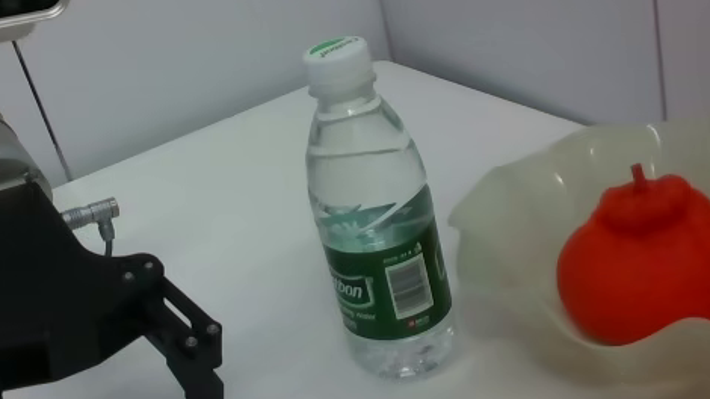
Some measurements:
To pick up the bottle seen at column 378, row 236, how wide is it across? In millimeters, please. The physical width of the bottle seen at column 378, row 236 comes out to 60 mm.
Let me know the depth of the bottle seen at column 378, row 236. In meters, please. The bottle seen at column 378, row 236 sits 0.446 m from the camera.
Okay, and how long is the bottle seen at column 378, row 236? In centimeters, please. At full length, the bottle seen at column 378, row 236 measures close to 18.2 cm.
